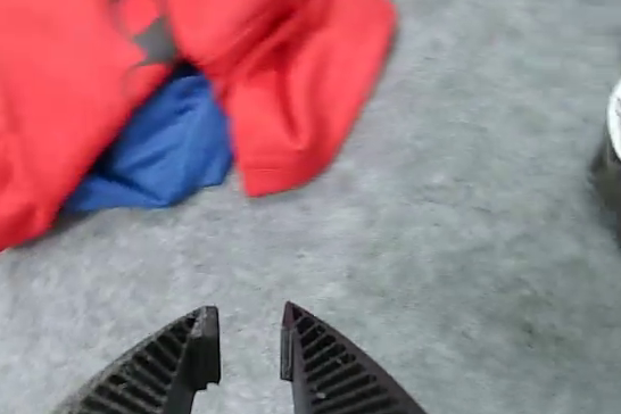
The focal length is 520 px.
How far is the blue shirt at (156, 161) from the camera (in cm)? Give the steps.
Physical size ≈ 3.9 cm
Edges: (121, 134), (194, 191)
Size in the image = √((194 - 121)² + (191 - 134)²) = 93 px
Depth = focal length × physical size / size in the image = 520 × 3.9 / 93 = 21.8 cm
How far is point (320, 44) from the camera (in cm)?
21.1
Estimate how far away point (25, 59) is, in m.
0.210
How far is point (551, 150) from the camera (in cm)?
19.2
